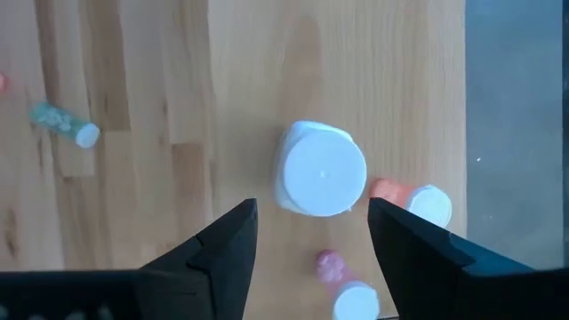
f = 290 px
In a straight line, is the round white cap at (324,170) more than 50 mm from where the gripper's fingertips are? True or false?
false
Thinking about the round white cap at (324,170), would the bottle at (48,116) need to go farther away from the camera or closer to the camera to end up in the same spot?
closer
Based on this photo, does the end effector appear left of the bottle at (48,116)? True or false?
false
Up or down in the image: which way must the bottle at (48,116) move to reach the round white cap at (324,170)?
down
